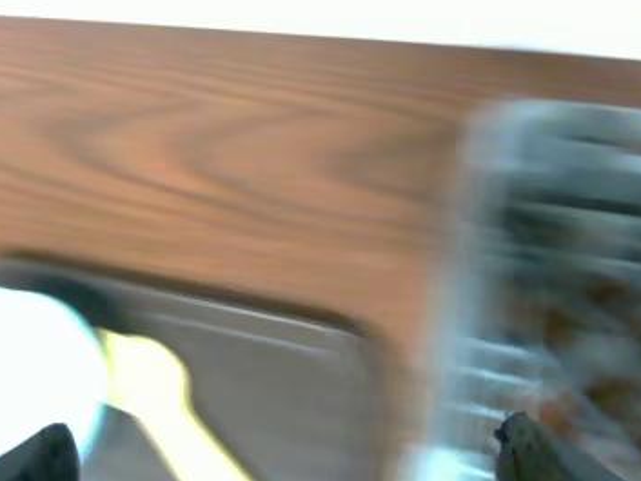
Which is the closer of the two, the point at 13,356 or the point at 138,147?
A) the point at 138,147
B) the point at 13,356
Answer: B
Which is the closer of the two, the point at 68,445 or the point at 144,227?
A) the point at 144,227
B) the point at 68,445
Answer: B
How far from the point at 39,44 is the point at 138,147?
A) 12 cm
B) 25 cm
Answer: A
